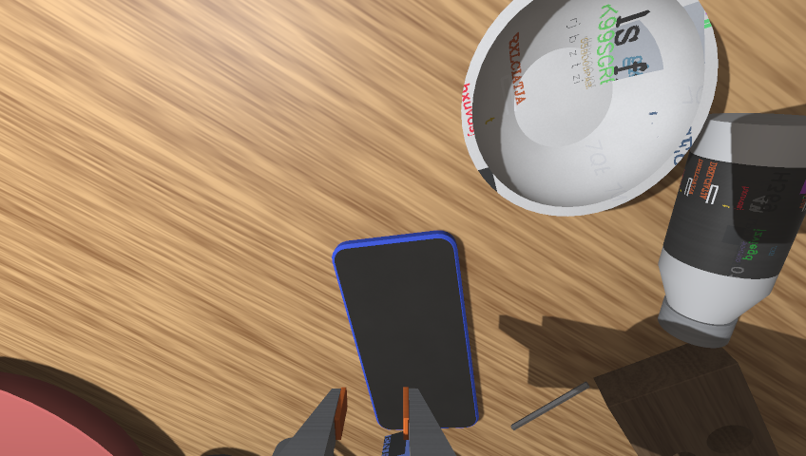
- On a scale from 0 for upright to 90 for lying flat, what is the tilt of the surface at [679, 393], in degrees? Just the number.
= 90
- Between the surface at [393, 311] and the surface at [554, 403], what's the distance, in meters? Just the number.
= 0.130
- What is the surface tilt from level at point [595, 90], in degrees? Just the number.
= 0
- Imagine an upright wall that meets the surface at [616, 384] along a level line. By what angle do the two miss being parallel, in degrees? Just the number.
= 0
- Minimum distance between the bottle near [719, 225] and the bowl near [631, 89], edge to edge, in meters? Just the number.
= 0.008
